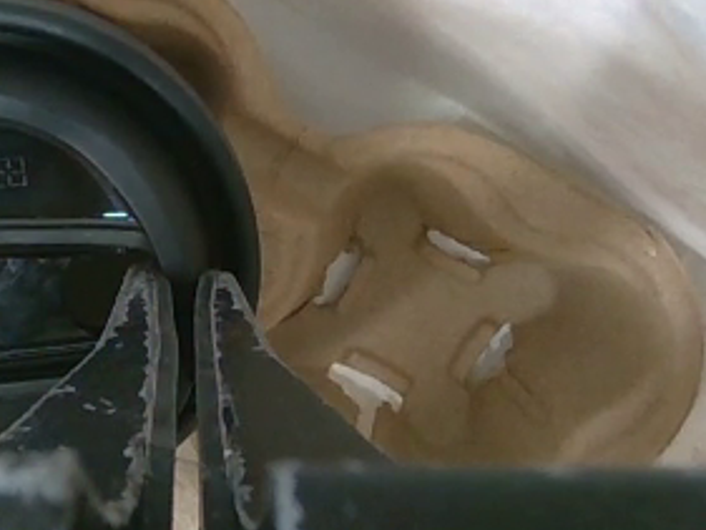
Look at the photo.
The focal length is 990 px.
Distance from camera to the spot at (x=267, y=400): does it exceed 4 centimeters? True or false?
True
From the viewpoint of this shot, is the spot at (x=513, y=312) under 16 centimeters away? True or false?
False
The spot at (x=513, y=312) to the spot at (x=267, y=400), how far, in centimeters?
Approx. 16.2 centimeters
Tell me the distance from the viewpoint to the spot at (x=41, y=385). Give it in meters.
Approx. 0.146 meters
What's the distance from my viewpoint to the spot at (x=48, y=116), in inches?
Approx. 4.8 inches
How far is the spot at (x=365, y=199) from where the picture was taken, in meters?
Approx. 0.232 meters
